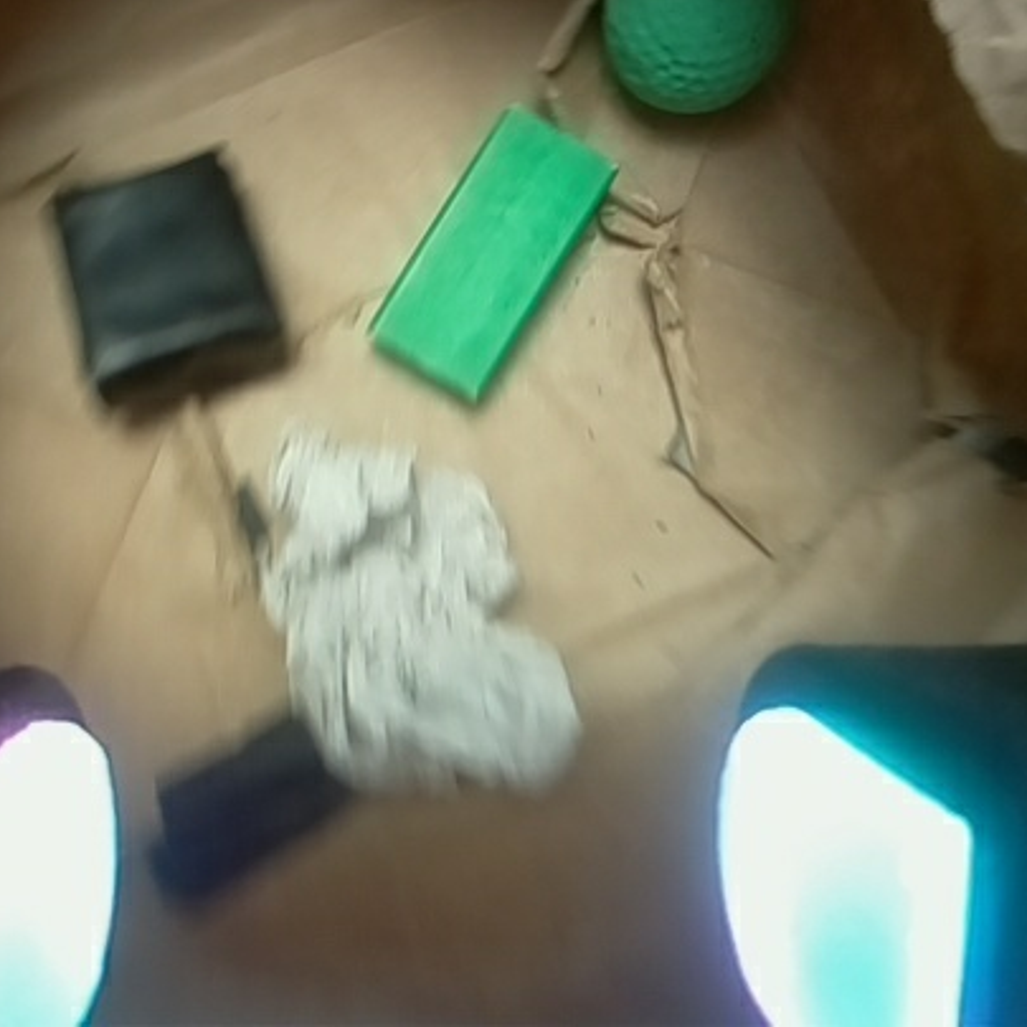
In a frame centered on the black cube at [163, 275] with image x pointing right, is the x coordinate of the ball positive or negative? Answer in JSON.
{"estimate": "positive"}
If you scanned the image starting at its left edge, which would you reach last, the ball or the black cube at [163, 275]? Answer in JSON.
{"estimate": "the ball"}
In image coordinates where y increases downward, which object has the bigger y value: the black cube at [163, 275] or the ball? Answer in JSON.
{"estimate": "the black cube"}
